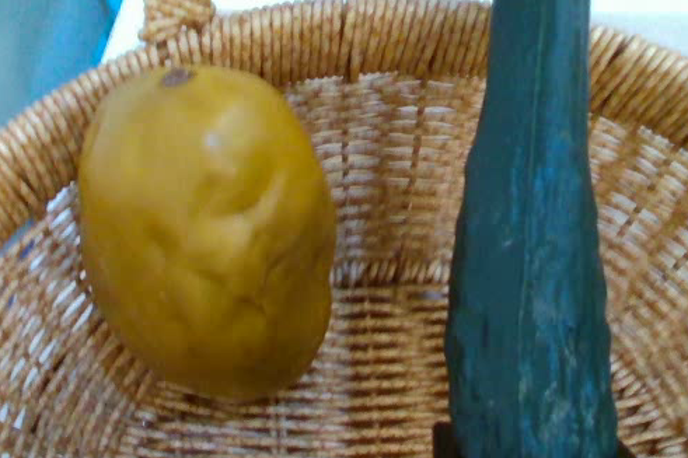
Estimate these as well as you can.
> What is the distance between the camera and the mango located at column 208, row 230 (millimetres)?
The mango located at column 208, row 230 sits about 189 mm away.
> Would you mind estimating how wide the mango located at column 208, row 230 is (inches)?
It measures about 2.4 in.
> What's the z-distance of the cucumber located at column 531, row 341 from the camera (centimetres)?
14.9 cm.
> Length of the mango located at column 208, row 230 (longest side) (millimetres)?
I'd say 87 mm.
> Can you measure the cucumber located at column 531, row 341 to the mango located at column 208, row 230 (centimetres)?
Around 7.9 cm, point to point.
